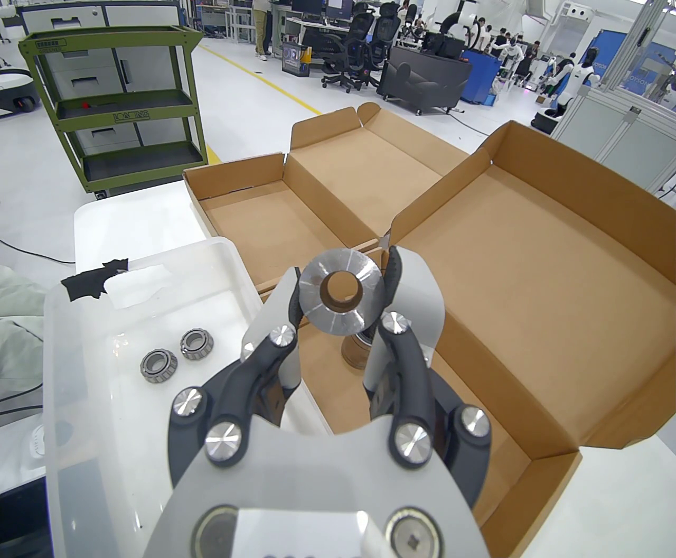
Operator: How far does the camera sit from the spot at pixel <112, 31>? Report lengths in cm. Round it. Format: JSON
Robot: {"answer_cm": 103}
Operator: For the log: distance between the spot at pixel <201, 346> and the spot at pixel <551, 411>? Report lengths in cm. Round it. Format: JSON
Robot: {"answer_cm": 40}
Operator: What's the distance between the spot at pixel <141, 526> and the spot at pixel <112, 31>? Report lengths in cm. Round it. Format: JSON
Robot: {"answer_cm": 175}
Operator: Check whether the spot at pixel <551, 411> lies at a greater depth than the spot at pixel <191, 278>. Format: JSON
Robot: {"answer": false}
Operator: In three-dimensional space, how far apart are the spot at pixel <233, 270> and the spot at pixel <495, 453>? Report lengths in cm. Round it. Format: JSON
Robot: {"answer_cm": 39}
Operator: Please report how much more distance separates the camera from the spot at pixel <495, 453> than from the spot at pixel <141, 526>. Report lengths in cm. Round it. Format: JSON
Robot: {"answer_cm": 7}
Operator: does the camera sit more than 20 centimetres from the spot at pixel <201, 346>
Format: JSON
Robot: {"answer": true}
